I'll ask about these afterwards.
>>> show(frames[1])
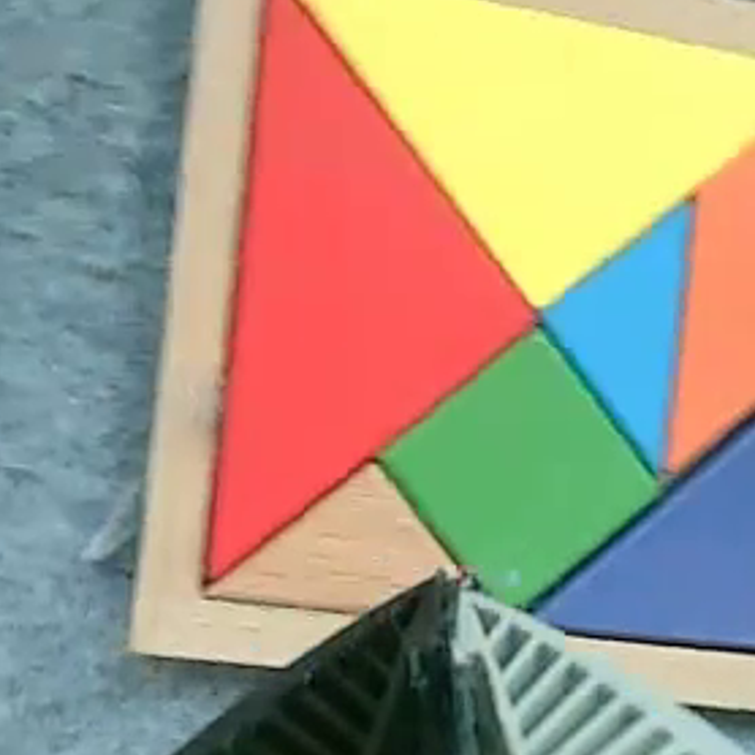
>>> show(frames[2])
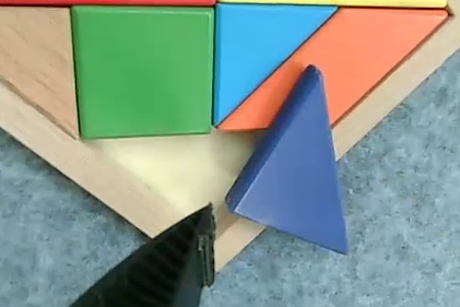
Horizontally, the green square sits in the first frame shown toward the right.
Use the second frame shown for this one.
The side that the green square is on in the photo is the left.
